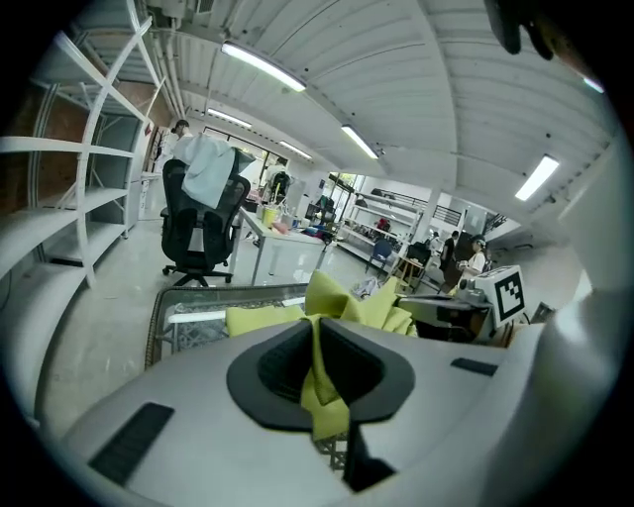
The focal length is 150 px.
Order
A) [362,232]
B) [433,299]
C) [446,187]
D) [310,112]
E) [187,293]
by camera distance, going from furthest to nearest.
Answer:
[362,232] → [446,187] → [310,112] → [187,293] → [433,299]

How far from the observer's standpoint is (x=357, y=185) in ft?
15.238

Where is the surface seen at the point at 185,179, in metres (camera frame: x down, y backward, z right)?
(-0.314, -0.520, -0.587)

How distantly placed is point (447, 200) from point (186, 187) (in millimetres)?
6056

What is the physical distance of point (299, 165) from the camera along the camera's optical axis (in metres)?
5.161

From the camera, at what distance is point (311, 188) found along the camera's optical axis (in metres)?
5.118

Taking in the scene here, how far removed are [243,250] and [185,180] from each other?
6.000 feet

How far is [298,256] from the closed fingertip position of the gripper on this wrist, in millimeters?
2703

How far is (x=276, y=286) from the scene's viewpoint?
0.534 metres

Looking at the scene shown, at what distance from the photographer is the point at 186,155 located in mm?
527

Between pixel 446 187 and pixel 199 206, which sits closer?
pixel 199 206

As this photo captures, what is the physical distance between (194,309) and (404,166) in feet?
14.863

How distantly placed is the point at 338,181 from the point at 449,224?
3.960 m

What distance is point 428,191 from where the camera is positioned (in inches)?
146.58

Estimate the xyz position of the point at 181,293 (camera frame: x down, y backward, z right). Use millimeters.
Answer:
(125, -322, -365)

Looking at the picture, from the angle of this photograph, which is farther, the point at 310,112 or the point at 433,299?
the point at 310,112

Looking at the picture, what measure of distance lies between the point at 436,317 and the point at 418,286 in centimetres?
359.3

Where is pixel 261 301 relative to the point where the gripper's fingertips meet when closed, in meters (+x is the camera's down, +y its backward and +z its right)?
(0.117, -0.336, -0.178)

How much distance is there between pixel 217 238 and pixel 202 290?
0.705 metres

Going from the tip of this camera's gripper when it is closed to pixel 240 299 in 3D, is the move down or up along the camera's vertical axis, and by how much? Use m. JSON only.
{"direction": "down", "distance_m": 0.103}

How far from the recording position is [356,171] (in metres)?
4.394

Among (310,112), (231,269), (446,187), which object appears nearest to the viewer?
(231,269)

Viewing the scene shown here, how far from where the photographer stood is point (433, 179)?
3053 mm

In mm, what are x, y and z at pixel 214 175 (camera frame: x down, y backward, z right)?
(-374, -640, -514)

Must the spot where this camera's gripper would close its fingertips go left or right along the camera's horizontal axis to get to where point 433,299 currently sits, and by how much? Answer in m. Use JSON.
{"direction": "right", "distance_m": 0.164}

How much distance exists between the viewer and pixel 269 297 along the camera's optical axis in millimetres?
476

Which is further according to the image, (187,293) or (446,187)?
(446,187)
